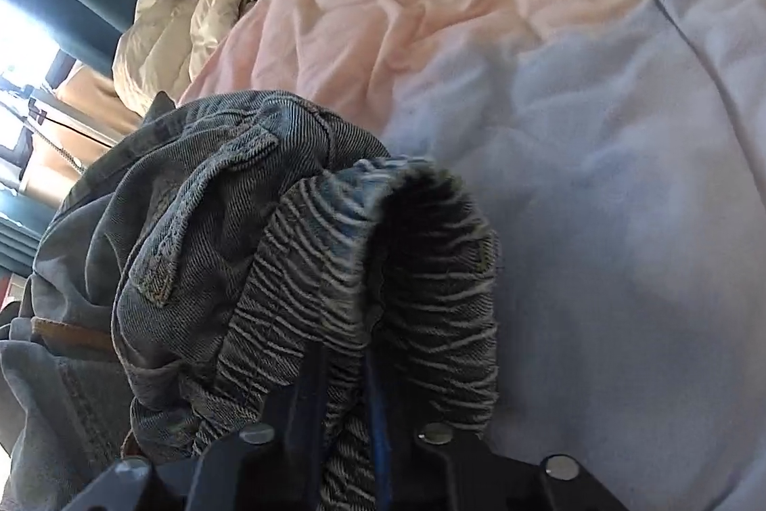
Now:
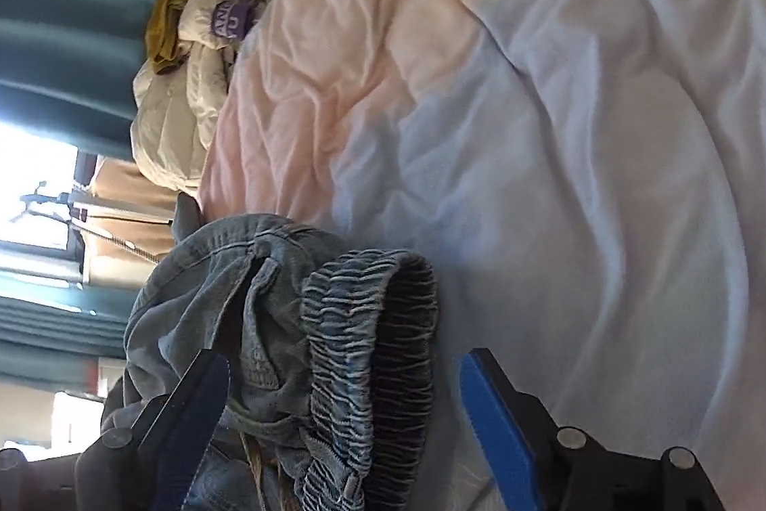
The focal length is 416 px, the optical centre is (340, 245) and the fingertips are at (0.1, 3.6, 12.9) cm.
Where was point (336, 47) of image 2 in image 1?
out of view
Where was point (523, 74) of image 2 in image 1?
[698, 50]
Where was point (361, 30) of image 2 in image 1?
out of view
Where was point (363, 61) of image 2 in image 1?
out of view
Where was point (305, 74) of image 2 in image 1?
out of view
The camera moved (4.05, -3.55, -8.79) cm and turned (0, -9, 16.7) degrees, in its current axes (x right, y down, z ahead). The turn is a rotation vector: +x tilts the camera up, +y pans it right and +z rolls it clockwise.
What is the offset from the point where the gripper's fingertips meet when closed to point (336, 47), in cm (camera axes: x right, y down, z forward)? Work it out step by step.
Same point in image 1: out of view, so can't triangulate
Estimated depth: about 28.5 cm
Right of the camera: about -0.3 cm
Down from the camera: about -14.7 cm
From the fingertips = (right, down, depth) - fingertips = (-0.3, -14.7, 28.5) - (0.1, 3.6, 12.9) = (-0.4, -18.3, 15.6) cm
Between the fingers? no
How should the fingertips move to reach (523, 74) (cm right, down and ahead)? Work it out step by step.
Same point in image 1: (698, 50)
Lens distortion: too large to triangulate
Estimated depth: about 16.5 cm
Right of the camera: about 8.3 cm
Down from the camera: about -7.8 cm
From the fingertips = (right, down, depth) - fingertips = (8.3, -7.8, 16.5) - (0.1, 3.6, 12.9) = (8.2, -11.4, 3.6) cm
Between the fingers? no
